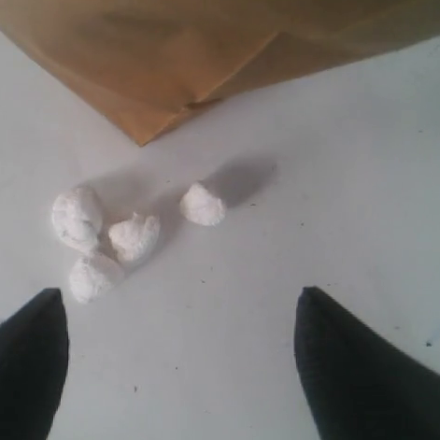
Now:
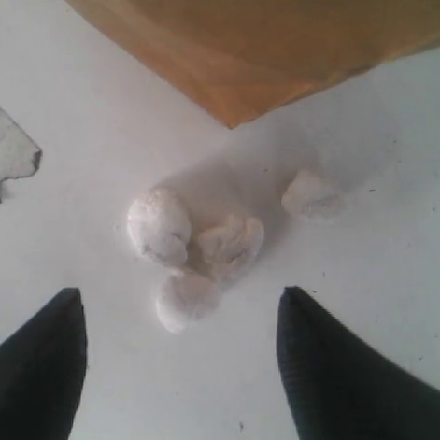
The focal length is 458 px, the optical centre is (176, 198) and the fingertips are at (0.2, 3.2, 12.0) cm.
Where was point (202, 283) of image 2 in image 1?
[108, 264]
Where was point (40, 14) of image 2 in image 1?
out of view
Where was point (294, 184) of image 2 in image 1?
[188, 194]
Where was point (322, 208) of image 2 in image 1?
[210, 215]
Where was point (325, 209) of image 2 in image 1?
[212, 216]
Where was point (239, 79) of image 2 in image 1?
[133, 106]
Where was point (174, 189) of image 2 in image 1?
[91, 189]
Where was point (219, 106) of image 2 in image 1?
[129, 128]
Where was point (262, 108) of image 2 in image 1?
[154, 132]
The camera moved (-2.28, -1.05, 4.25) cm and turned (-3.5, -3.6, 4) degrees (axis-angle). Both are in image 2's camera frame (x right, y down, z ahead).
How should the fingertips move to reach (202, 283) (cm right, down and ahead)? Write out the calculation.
Match in image 1: (108, 264)
Lens distortion: small
With the camera's turn undone = (108, 264) rotated by (3.5, 3.6, -4) degrees = (141, 239)
Parallax in x = 141 - 202 = -61 px
Pixels from centre = 141 - 176 = -35 px
Depth = (focal length * move right - pixels from centre * move ahead) / parallax = (458 * (-2.28) - (-35) * 4.25) / (-61) = (-1044.24 - (-148.75)) / (-61) = -895.49 / (-61) = 14.7 cm
Right of the camera = (x - centre x) * depth / focal length = (202 - 176) * 14.7 / 458 = 0.8 cm
Down from the camera = (y - centre y) * depth / focal length = (283 - 198) * 14.7 / 458 = 2.7 cm
Offset = (right, down, depth) - fingertips = (0.8, 2.7, 14.7) - (0.2, 3.2, 12.0) = (0.6, -0.5, 2.7) cm
Between the fingers? no
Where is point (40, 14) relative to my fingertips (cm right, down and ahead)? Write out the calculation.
Match in image 1: out of view, so can't triangulate
Estimated depth: about 13.8 cm
Right of the camera = (x - centre x) * depth / focal length = (40 - 176) * 13.8 / 458 = -4.1 cm
Down from the camera = (y - centre y) * depth / focal length = (14 - 198) * 13.8 / 458 = -5.5 cm
Offset = (right, down, depth) - fingertips = (-4.1, -5.5, 13.8) - (0.2, 3.2, 12.0) = (-4.3, -8.7, 1.8) cm
Between the fingers? no
